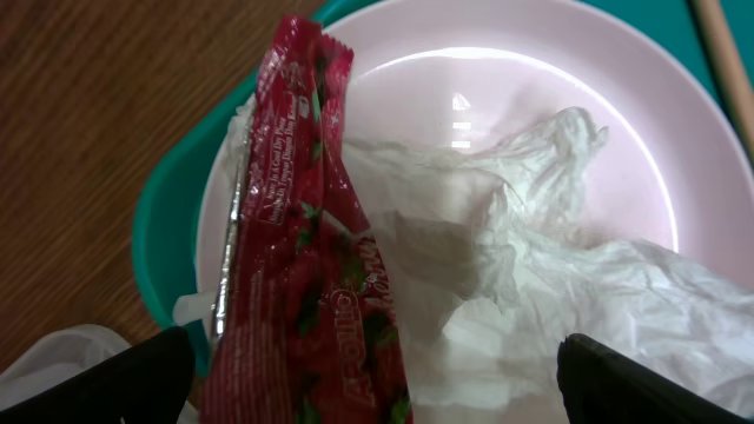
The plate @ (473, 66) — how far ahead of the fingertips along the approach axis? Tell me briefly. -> About 8 cm.
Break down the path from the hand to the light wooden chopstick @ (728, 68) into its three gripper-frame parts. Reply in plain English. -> 13 cm to the right, 6 cm up and 7 cm forward to reach the light wooden chopstick @ (728, 68).
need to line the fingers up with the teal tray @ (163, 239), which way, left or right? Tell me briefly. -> Left, judging by the image.
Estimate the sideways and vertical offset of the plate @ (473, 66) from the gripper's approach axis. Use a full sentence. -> It's 4 cm to the right and 6 cm up in the gripper's frame.
